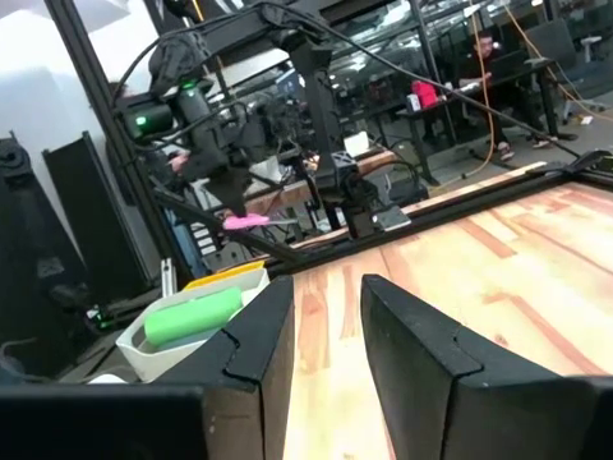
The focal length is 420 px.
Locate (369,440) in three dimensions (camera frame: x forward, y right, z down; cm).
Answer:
(34.8, 5.3, 17.6)

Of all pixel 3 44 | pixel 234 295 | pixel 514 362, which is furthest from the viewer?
pixel 3 44

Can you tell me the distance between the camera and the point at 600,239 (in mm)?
525

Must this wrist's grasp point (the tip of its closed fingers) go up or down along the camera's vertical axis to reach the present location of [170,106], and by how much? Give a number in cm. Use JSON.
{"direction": "up", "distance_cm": 19.7}

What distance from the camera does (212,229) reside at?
781mm

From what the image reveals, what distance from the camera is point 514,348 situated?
39.2cm

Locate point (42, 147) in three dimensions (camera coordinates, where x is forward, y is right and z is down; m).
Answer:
(3.543, -2.311, -0.722)

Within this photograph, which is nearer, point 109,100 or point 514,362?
point 514,362

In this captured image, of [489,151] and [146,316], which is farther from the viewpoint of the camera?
[489,151]

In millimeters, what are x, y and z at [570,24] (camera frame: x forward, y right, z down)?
(4739, 2989, -2324)

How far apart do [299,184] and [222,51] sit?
1215 mm

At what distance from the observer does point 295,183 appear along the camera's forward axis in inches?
74.09

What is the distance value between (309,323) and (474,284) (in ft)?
0.730

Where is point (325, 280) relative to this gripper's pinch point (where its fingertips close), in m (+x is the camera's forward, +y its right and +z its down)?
(0.601, 0.024, 0.067)

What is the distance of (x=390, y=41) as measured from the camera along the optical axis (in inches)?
173.52

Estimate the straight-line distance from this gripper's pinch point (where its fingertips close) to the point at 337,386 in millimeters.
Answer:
350

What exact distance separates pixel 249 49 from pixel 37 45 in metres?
3.704

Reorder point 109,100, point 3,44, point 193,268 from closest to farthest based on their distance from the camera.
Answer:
point 109,100
point 193,268
point 3,44

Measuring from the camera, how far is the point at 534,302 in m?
0.448

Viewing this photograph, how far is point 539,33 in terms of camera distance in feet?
15.345

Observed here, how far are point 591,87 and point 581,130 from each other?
2.087 ft

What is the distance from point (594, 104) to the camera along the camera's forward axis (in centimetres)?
499.1

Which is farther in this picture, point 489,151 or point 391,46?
point 489,151

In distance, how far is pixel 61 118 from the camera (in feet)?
11.578

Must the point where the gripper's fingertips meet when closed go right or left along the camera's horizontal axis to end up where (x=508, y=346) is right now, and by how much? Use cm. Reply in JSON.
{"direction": "right", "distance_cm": 18.4}

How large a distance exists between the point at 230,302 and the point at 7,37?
160.58 inches

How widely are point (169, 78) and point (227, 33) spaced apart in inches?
5.28
